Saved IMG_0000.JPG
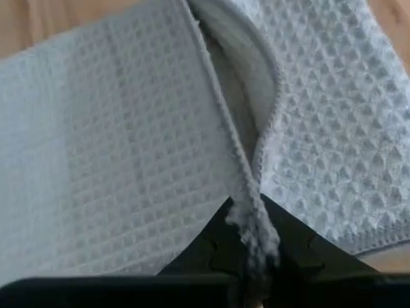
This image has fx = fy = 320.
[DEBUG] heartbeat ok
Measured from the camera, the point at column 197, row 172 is 16.8 centimeters away.
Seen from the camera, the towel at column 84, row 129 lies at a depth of 20.2 centimeters.
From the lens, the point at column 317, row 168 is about 14.3 centimeters away.
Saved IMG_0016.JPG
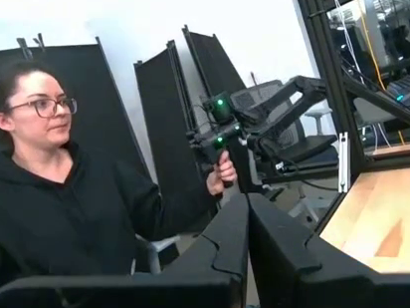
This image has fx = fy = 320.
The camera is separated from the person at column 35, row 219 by 72.5 centimeters.
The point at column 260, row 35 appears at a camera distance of 296.3 centimeters.
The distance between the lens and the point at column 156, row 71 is 263.2 centimeters.
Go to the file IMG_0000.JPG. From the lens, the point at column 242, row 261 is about 6.4 centimeters away.
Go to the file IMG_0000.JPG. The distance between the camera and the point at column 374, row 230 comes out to 12.8 centimeters.
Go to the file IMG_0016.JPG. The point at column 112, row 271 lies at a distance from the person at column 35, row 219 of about 22.5 centimeters.
